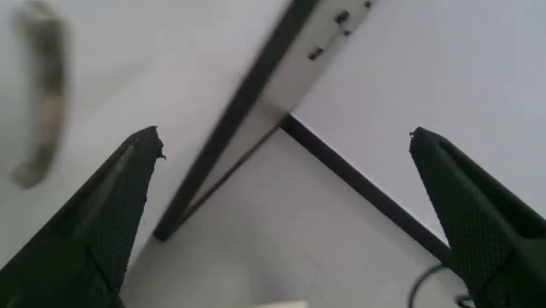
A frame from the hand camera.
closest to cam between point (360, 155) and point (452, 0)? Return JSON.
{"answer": "point (452, 0)"}
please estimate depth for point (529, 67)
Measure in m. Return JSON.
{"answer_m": 0.88}
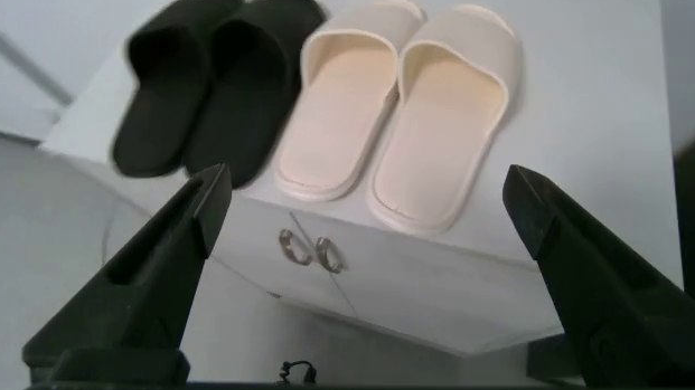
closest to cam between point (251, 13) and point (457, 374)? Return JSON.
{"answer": "point (251, 13)"}
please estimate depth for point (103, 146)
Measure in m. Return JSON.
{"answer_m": 0.41}
